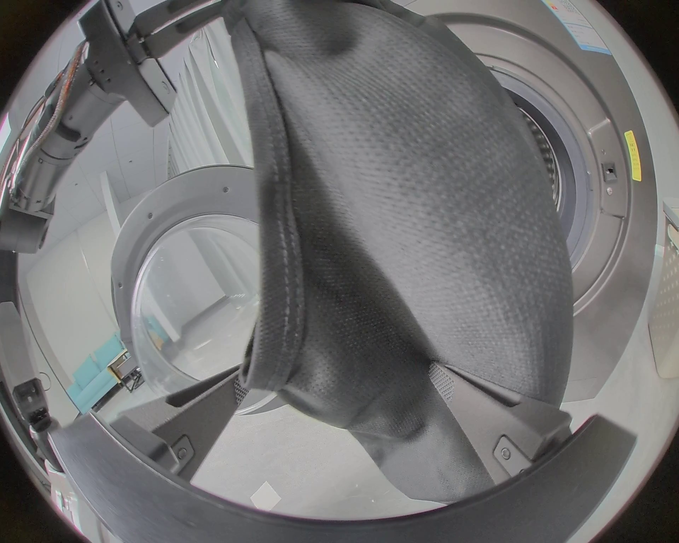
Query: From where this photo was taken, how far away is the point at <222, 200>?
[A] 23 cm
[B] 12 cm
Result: A
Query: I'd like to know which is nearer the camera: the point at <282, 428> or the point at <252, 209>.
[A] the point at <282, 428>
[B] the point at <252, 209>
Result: B
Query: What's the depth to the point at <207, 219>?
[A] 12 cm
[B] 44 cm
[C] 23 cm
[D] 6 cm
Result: C
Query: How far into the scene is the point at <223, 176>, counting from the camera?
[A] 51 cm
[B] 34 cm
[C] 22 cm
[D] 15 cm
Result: C
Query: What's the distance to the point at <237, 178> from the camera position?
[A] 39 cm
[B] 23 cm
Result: B
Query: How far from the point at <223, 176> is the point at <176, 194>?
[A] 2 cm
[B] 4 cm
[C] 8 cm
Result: C
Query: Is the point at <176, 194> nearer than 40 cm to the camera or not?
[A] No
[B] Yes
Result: B
